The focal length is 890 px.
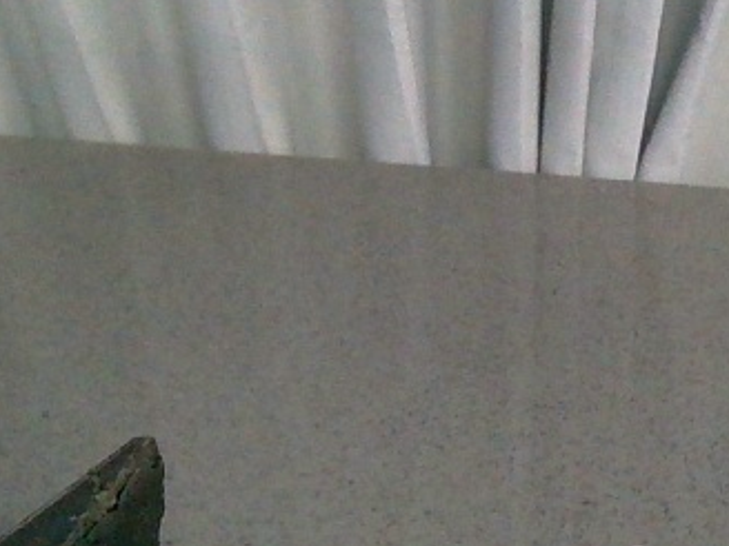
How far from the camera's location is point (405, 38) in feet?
2.172

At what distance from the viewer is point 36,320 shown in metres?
0.555

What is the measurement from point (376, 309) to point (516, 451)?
0.145 meters

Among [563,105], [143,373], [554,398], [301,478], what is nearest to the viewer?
[301,478]

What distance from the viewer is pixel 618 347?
481mm

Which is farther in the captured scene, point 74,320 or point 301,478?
point 74,320

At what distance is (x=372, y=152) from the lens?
2.383 feet

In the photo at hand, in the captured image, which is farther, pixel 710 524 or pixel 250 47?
pixel 250 47

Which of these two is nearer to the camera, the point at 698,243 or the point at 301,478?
the point at 301,478

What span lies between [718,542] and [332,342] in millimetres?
235

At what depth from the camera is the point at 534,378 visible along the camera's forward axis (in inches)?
18.34

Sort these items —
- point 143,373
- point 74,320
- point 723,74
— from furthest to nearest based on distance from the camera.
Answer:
1. point 723,74
2. point 74,320
3. point 143,373

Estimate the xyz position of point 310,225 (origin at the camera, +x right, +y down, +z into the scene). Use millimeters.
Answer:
(-37, -33, 629)

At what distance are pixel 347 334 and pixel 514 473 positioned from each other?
146 millimetres

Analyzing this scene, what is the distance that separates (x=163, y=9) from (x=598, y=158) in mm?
362

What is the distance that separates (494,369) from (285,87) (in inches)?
13.99

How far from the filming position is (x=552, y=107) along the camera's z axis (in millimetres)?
643

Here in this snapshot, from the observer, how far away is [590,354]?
0.480 m

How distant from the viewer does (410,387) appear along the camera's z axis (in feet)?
1.542

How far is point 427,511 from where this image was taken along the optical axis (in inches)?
15.53

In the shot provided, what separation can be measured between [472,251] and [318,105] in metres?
0.224

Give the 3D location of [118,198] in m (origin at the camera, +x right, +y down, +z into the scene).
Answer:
(-0.183, -0.056, 0.689)

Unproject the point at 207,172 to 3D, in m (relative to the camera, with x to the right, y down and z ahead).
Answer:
(-0.122, -0.080, 0.717)
